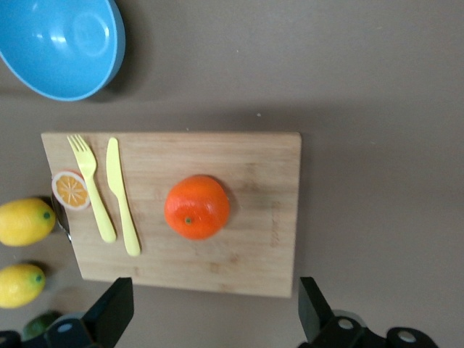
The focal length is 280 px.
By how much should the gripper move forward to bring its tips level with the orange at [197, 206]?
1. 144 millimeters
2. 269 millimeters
1

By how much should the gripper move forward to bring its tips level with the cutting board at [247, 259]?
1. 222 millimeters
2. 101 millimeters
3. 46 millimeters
1

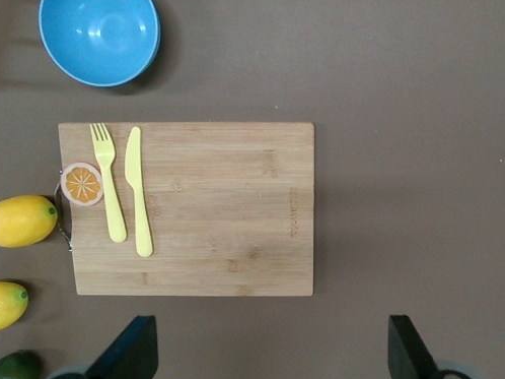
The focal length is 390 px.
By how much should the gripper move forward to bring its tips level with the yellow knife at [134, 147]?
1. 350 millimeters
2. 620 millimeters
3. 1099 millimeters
1

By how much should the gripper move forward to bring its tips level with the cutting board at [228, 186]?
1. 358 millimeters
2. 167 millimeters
1

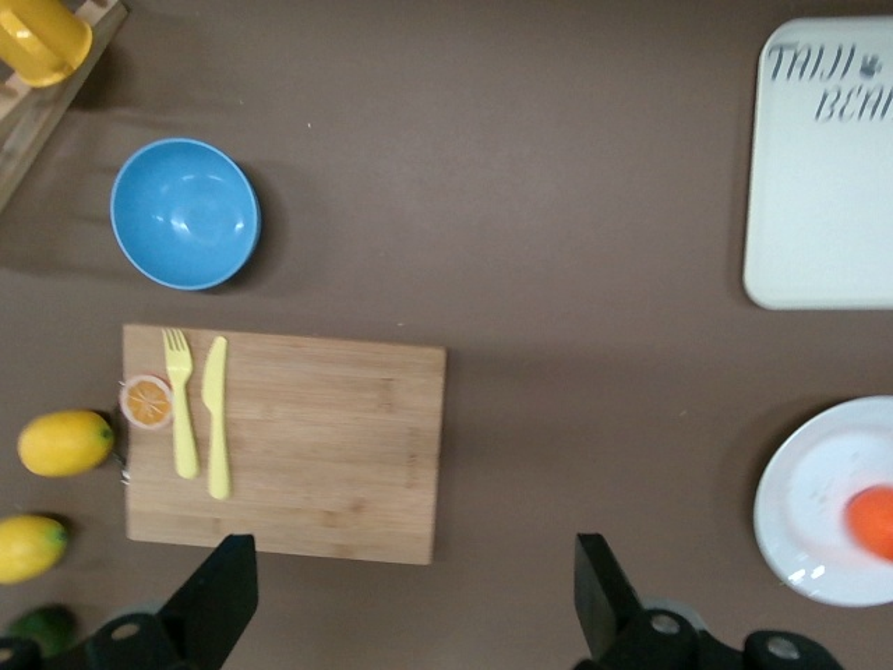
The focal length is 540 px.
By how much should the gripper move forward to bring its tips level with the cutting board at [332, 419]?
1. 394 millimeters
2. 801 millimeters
1

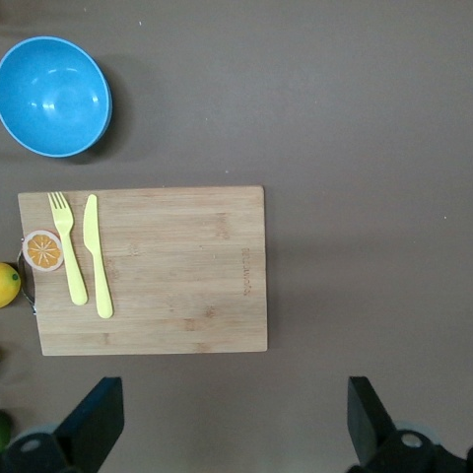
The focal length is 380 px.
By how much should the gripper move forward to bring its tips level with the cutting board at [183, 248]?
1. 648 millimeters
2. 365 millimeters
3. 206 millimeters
2

